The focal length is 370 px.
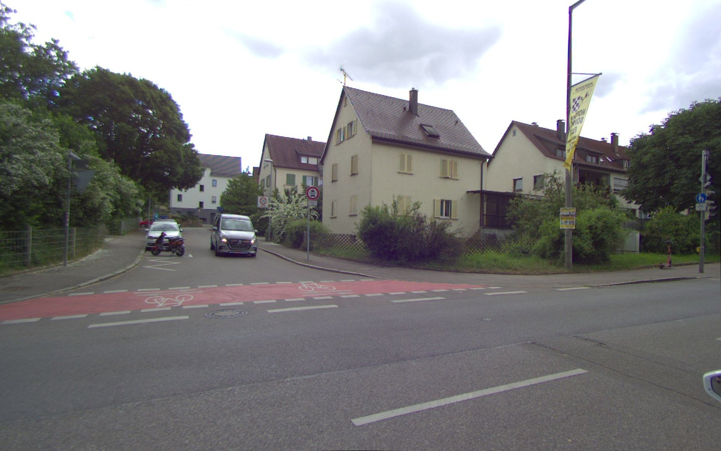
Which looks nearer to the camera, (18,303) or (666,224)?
(18,303)

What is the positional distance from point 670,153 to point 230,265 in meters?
28.5

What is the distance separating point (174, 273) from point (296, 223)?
10927 millimetres

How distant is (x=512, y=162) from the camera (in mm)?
37073

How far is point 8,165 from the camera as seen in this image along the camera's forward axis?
10011 mm

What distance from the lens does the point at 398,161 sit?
84.4 ft

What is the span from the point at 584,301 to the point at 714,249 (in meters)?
24.6

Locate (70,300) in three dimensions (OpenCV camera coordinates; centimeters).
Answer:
(-613, 145, 772)

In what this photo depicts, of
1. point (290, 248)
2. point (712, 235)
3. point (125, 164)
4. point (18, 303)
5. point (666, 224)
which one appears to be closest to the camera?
point (18, 303)

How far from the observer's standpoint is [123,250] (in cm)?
1639

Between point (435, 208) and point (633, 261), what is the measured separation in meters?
12.5

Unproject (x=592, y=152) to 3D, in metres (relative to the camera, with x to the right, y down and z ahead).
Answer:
(22.99, -7.28, 37.09)

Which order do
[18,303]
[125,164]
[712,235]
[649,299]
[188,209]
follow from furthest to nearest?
[188,209] > [125,164] > [712,235] > [649,299] > [18,303]

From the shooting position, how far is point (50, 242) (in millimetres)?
12659

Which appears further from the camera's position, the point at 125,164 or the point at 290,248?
the point at 125,164

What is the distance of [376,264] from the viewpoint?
48.3 feet

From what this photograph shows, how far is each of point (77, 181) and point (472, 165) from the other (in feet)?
81.0

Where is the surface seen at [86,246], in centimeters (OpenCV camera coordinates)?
(-1157, 72, 1544)

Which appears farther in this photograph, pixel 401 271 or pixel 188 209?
pixel 188 209

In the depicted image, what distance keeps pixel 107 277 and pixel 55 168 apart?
4.24 meters

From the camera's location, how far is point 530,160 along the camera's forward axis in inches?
1384

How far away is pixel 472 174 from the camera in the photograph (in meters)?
28.8

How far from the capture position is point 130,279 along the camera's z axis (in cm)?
1046
